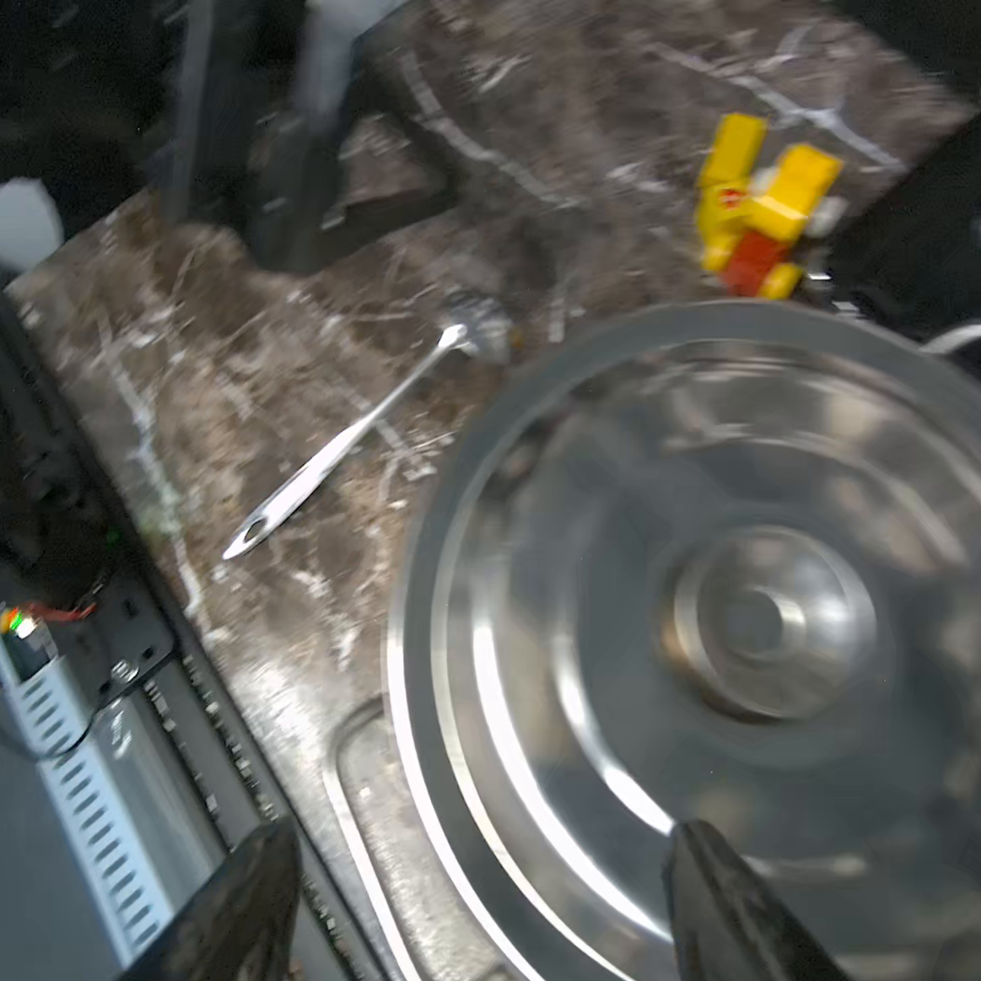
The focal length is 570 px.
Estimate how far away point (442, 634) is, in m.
0.224
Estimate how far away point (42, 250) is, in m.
0.544
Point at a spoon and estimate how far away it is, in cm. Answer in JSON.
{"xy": [476, 328], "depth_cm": 41.7}
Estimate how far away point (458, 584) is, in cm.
23.0
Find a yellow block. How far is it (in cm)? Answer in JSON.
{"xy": [740, 132], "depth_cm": 44.9}
